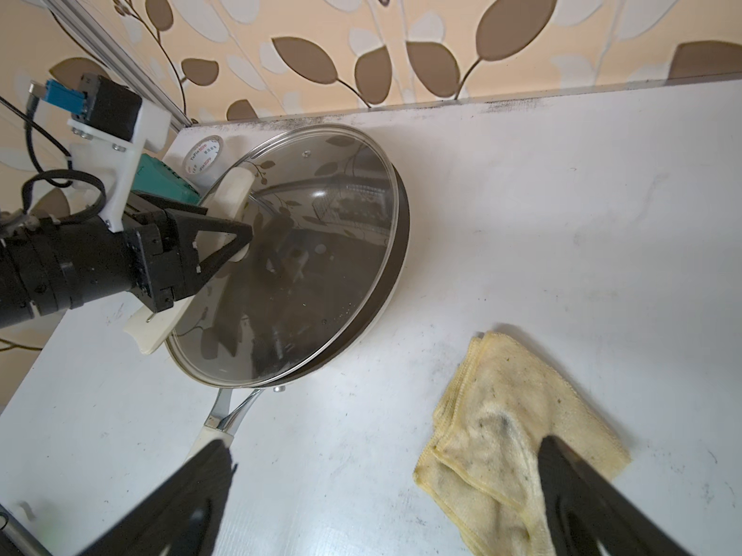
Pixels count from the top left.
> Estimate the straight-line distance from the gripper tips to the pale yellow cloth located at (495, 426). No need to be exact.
Something like 22 centimeters.
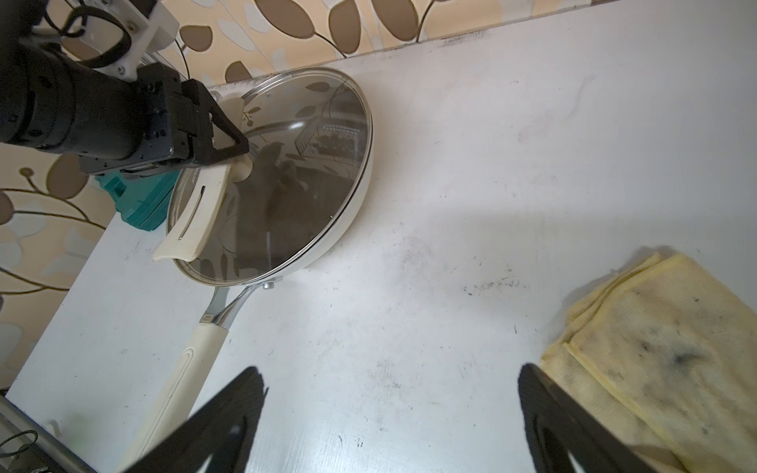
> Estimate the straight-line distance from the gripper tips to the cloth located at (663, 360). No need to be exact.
Something like 26 centimeters.
